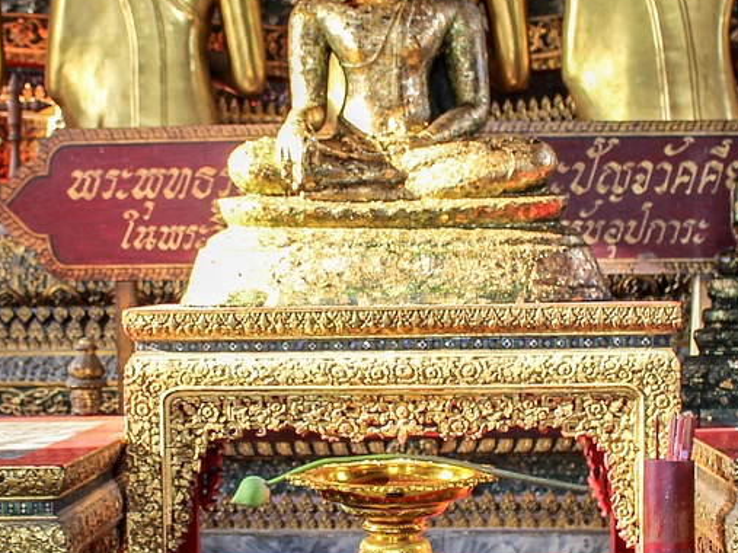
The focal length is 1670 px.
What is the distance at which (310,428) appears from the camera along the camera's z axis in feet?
9.05

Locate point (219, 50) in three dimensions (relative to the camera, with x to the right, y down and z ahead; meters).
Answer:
(-0.59, -0.89, 6.62)

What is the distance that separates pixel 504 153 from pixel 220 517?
5.46 ft

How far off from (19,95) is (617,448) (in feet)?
9.13

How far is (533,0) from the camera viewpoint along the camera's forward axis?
6.87 metres

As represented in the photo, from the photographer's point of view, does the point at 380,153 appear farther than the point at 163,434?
Yes

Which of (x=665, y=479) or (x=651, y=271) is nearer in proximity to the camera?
(x=665, y=479)

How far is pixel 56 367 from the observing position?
15.6ft

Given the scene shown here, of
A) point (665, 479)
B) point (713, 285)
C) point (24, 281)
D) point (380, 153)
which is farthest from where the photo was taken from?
point (24, 281)

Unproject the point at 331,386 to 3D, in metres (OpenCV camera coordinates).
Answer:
(-0.06, 0.18, 2.71)

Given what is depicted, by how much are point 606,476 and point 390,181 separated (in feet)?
2.49

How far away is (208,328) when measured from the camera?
2.72 meters

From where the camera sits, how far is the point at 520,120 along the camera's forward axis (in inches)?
187

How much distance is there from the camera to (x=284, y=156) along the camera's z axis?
3355mm

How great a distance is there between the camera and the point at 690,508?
248cm

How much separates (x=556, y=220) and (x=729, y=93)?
2.46 meters

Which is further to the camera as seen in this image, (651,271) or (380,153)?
(651,271)

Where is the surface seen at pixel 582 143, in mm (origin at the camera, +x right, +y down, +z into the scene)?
(572, -356, 4460)

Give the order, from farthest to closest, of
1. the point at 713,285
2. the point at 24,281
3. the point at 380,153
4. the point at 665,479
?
1. the point at 24,281
2. the point at 713,285
3. the point at 380,153
4. the point at 665,479

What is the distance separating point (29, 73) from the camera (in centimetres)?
681

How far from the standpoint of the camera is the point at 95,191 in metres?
4.36

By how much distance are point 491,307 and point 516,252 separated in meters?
0.37

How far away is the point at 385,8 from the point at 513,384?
3.71 feet
